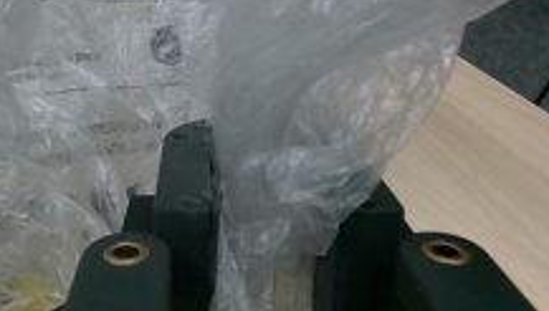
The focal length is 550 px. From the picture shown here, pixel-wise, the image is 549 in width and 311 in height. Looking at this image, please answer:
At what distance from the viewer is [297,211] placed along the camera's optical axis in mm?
86

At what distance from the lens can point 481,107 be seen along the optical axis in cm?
49.7

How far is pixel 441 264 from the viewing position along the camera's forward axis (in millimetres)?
76

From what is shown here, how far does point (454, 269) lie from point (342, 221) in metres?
0.017

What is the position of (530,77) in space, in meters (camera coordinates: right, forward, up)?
(0.600, 1.381, 0.188)

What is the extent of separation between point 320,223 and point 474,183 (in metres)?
0.397

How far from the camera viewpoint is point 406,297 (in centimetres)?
7.6

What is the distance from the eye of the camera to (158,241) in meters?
0.075

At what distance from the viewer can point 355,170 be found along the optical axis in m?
0.087

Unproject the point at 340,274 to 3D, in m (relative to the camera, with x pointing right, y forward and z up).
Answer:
(0.009, 0.085, -0.018)

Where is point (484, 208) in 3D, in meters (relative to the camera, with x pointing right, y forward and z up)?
(0.156, 0.441, -0.039)

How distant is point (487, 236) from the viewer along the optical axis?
0.428 meters

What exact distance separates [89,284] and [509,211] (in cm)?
42.4

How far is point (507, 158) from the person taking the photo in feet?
1.537

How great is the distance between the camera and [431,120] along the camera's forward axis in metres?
0.489

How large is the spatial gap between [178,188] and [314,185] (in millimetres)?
21

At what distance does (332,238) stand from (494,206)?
1.280 ft
